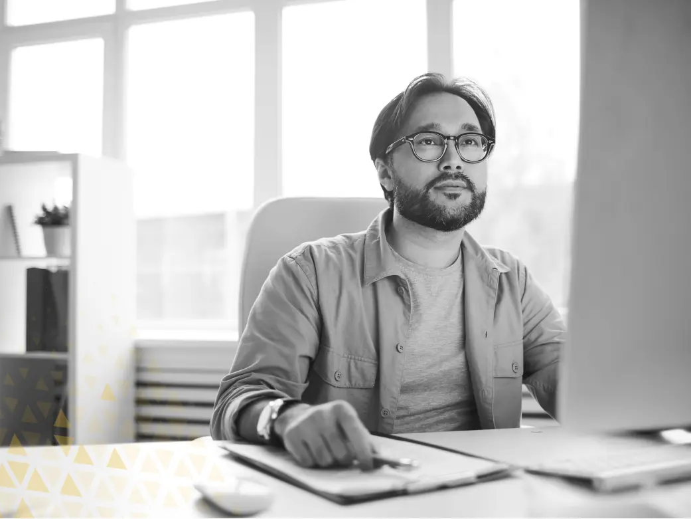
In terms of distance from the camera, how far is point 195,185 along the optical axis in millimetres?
2932

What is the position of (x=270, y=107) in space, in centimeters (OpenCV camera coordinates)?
(-32, -66, 277)

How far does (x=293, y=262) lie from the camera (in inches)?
47.6

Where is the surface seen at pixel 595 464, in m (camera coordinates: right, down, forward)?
(0.23, 0.19, 0.57)

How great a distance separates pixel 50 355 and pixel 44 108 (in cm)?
136

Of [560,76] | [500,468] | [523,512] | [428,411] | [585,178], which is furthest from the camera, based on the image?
[560,76]

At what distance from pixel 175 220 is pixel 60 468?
2351 mm

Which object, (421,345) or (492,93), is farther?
(492,93)

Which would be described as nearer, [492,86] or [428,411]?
[428,411]

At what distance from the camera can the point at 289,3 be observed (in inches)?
110

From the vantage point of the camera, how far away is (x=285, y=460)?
67cm

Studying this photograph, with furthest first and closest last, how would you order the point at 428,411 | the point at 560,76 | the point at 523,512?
the point at 560,76
the point at 428,411
the point at 523,512

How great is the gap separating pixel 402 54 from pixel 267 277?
5.81 feet

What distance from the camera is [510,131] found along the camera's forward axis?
2618 mm

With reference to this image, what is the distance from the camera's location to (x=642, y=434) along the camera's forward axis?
721 millimetres

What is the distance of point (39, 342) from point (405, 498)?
2.33 m

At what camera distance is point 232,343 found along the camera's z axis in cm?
256

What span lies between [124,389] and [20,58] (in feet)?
5.87

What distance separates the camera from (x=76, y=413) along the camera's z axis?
241cm

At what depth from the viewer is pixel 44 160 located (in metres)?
2.47

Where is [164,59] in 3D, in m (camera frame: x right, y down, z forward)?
(-0.85, -0.94, 3.01)

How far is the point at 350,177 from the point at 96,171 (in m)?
1.03

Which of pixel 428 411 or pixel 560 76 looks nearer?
pixel 428 411
